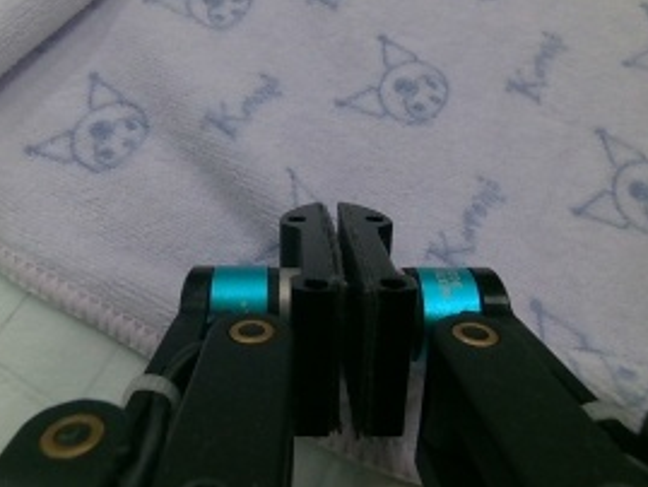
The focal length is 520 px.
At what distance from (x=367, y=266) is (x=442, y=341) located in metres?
0.016

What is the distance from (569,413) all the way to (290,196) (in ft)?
0.207

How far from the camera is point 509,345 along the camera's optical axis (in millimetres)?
72

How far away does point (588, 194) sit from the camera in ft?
0.373

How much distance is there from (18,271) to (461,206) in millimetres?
100

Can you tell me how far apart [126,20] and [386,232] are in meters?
0.093

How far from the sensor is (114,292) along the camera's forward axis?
0.105 meters

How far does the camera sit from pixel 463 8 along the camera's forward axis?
0.154 metres

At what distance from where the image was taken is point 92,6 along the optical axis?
5.26 inches

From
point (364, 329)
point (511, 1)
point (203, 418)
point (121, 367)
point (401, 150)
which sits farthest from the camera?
point (511, 1)

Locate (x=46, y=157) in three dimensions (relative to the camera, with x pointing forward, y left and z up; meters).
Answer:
(0.106, 0.059, 0.018)

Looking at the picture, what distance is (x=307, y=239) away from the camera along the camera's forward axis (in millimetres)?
88

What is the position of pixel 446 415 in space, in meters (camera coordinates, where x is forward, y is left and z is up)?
(0.070, -0.016, -0.022)

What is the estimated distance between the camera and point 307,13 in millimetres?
142

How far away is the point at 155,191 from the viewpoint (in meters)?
0.104

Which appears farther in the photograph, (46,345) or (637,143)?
(637,143)

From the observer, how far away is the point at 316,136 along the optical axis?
132 millimetres

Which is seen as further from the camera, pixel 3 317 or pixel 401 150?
pixel 401 150

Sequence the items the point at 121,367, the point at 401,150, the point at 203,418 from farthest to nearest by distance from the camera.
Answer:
1. the point at 401,150
2. the point at 121,367
3. the point at 203,418

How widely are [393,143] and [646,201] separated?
0.191 feet

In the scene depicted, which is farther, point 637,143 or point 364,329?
point 637,143

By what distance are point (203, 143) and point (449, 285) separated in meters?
0.062

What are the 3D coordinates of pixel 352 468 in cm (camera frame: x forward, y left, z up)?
(9.2, -0.5, -3.9)
